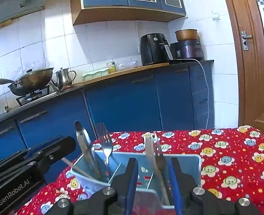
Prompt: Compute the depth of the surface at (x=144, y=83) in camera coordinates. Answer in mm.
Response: 957 mm

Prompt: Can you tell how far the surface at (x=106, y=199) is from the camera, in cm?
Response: 6.8 cm

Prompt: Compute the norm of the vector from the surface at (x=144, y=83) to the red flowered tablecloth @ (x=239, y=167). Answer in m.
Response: 0.776 m

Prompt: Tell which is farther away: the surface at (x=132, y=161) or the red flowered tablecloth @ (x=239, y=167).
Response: the red flowered tablecloth @ (x=239, y=167)

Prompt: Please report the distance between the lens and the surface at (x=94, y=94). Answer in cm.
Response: 79.1 cm

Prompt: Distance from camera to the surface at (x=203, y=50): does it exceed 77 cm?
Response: yes

